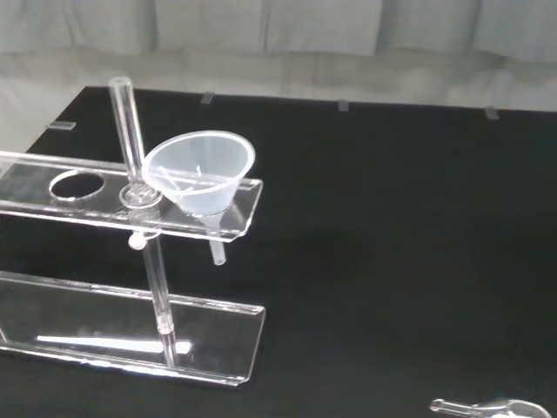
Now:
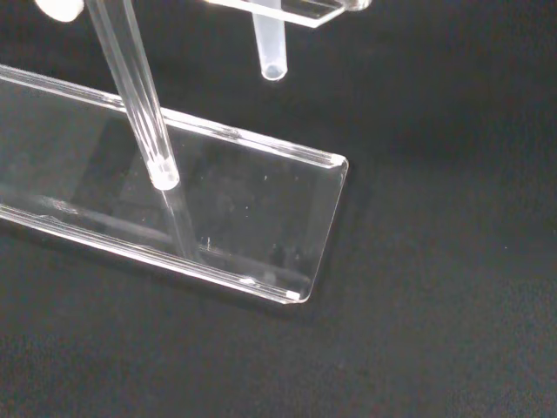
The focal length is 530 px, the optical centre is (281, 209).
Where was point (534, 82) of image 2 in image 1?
[363, 259]
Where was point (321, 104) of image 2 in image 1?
[249, 282]
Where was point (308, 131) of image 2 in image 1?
[242, 296]
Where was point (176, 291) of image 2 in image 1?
[175, 385]
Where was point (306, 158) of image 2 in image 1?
[242, 310]
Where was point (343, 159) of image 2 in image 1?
[262, 308]
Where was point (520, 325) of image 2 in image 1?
[361, 379]
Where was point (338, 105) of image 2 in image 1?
[258, 281]
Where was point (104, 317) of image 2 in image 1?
[137, 403]
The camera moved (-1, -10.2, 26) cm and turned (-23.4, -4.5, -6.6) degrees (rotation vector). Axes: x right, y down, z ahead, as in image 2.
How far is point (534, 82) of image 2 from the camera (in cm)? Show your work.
Match in image 1: (363, 259)
Lens distortion: small
Without the rotation = (363, 259) rotated by (23.4, 4.5, 6.6) degrees = (418, 49)
Parallax in x = 418 - 534 = -116 px
Pixels from centre = 418 - 281 = 137 px
Depth = (focal length * move right - pixels from centre * move ahead) / parallax = (530 * (-1) - 137 * 26) / (-116) = (-530 - 3562) / (-116) = -4092 / (-116) = 35.3 cm
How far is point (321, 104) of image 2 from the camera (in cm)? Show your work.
Match in image 1: (249, 282)
Lens distortion: small
Without the rotation = (249, 282) rotated by (23.4, 4.5, 6.6) degrees = (295, 60)
Parallax in y = 60 - 104 = -44 px
Pixels from centre = 60 - 209 = -149 px
Depth = (focal length * move down - pixels from centre * move ahead) / parallax = (530 * (-10.2) - (-149) * 26) / (-44) = (-5406 - (-3874)) / (-44) = -1532 / (-44) = 34.8 cm
